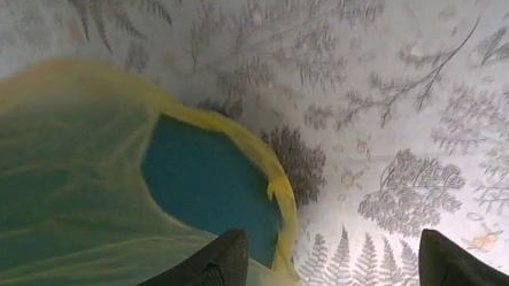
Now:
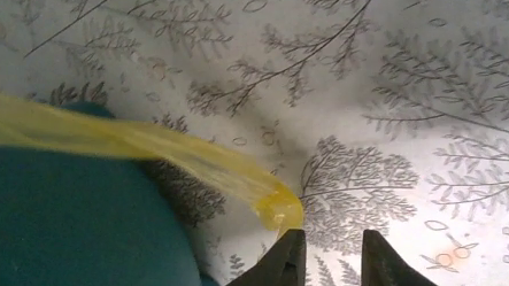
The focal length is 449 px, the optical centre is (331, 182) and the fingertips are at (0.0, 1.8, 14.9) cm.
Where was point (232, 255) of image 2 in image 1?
[317, 234]
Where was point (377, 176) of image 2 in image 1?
[436, 178]
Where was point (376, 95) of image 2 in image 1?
[442, 123]
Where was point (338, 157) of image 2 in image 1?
[410, 164]
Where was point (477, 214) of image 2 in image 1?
[504, 209]
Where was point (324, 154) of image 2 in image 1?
[400, 161]
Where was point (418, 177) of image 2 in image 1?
[466, 181]
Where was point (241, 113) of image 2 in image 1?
[344, 128]
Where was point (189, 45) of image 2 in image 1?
[313, 79]
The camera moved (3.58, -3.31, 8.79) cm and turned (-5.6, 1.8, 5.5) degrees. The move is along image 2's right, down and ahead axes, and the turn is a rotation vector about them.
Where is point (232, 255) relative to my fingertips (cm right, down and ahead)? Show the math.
Match in image 1: (317, 234)
Lens distortion: small
Without the rotation = (317, 234) rotated by (5.6, -1.8, -5.5) degrees = (306, 192)
Shift in x = 306 − 232 = 74 px
Pixels from centre = 306 − 331 = -25 px
Depth = (focal length × move right − pixels from centre × move ahead) / shift = (449 × 3.58 − (-25) × 8.79) / 74 = (1607.42 − (-219.75)) / 74 = 1827.17 / 74 = 24.7 cm
Right of the camera = (x − centre x) × depth / focal length = (232 − 331) × 24.7 / 449 = -5.4 cm
Down from the camera = (y − centre y) × depth / focal length = (255 − 182) × 24.7 / 449 = 4.0 cm
From the fingertips = (right, down, depth) − fingertips = (-5.4, 4.0, 24.7) − (0.0, 1.8, 14.9) = (-5.4, 2.2, 9.8) cm
Is that point where the fingertips would close? no
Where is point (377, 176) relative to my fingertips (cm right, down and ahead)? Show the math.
Match in image 1: (436, 178)
Lens distortion: small
Without the rotation = (436, 178) rotated by (5.6, -1.8, -5.5) degrees = (419, 125)
Shift in y = 125 − 176 = -51 px
Pixels from centre = 125 − 182 = -57 px
Depth = (focal length × move down − pixels from centre × move ahead) / shift = (449 × (-3.31) − (-57) × 8.79) / (-51) = (-1486.19 − (-501.03)) / (-51) = -985.16 / (-51) = 19.3 cm
Right of the camera = (x − centre x) × depth / focal length = (377 − 331) × 19.3 / 449 = 2.0 cm
Down from the camera = (y − centre y) × depth / focal length = (176 − 182) × 19.3 / 449 = -0.3 cm
From the fingertips = (right, down, depth) − fingertips = (2.0, -0.3, 19.3) − (0.0, 1.8, 14.9) = (2.0, -2.1, 4.4) cm
Is that point where the fingertips would close? no
